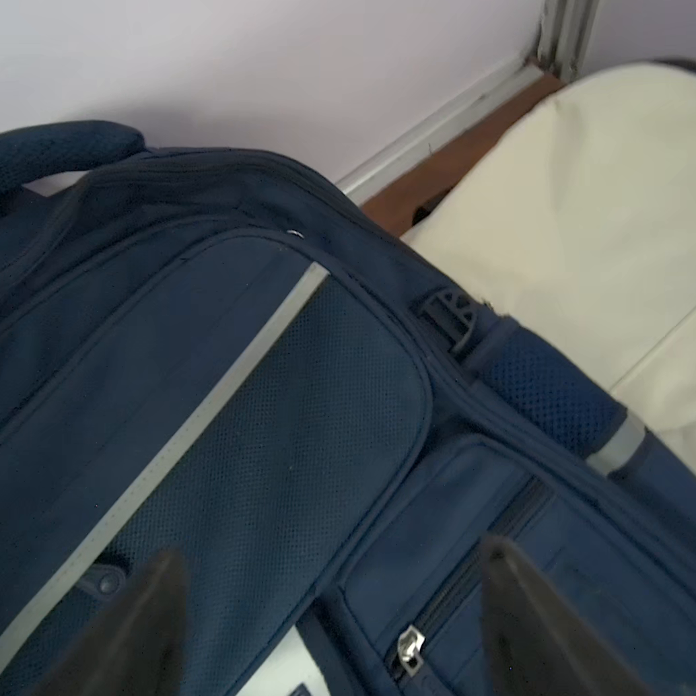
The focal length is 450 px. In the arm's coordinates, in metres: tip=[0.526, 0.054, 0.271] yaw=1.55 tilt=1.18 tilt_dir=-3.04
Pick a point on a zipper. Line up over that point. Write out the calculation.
Zipper: pixel (404, 661)
Spot straight below the gripper: (390, 650)
Gap right in the image ≈ 0.006 m
Gap up in the image ≈ -0.004 m
Image right, in the arm's axes = (cos(yaw), sin(yaw)) = (cos(1.55), sin(1.55)) = (0.021, 1.000)
Image up, in the arm's axes = (-sin(yaw), cos(yaw)) = (-1.000, 0.021)
Move = gap right × image right + gap up × image up = 0.006 × (0.021, 1.000) + (-0.004) × (-1.000, 0.021) = (0.004, 0.006) m
Goal = tip + move = (0.526, 0.054) + (0.004, 0.006) = (0.530, 0.060) m
Distance to move = √(0.004² + 0.006²) = 0.007 m
Lined up to begin with (within 0.02 m)? 0.007 < 0.02, so yes
